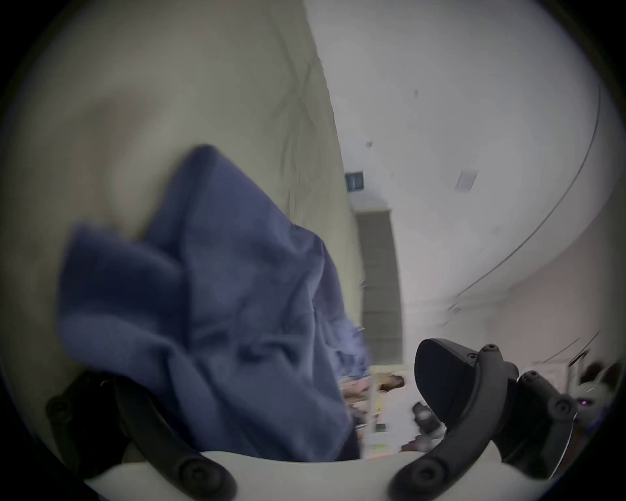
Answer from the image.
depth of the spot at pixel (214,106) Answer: approximately 10.2 cm
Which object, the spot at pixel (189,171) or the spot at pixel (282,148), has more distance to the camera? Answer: the spot at pixel (282,148)
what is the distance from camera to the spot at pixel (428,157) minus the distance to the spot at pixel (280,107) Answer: approximately 76.7 cm
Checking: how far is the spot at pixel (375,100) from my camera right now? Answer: approximately 72.3 cm
